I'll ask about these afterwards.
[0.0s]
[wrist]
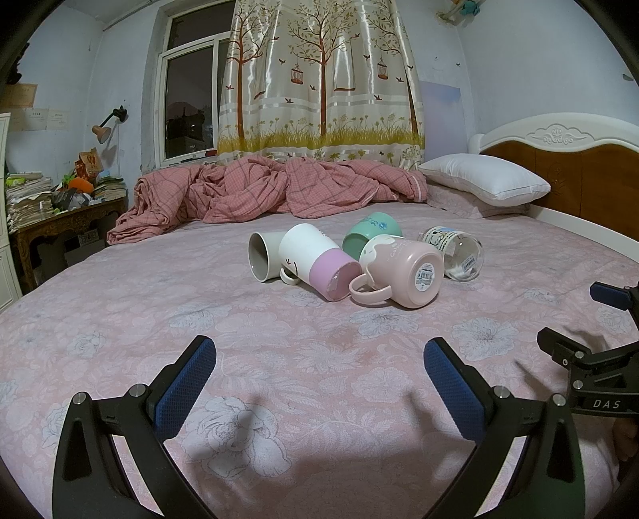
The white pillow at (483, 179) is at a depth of 74 centimeters.
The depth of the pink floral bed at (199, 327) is 26 centimeters.
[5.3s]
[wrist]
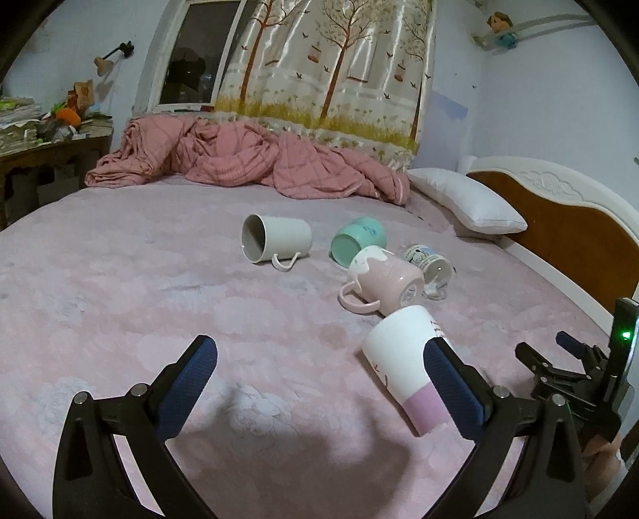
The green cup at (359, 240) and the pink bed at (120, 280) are 40 centimeters apart.
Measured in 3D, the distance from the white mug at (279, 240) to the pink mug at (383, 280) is 18 centimeters.
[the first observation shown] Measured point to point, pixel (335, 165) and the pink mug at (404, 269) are 99 centimeters apart.
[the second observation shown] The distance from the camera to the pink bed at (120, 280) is 26 centimeters.
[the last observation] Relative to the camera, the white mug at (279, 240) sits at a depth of 40 centimeters.
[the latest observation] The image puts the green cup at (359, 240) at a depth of 44 centimeters.
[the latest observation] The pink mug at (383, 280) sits 32 centimeters from the camera.
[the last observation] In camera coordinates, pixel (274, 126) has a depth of 115 centimeters.
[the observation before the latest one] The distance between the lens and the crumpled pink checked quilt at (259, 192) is 97 centimeters.
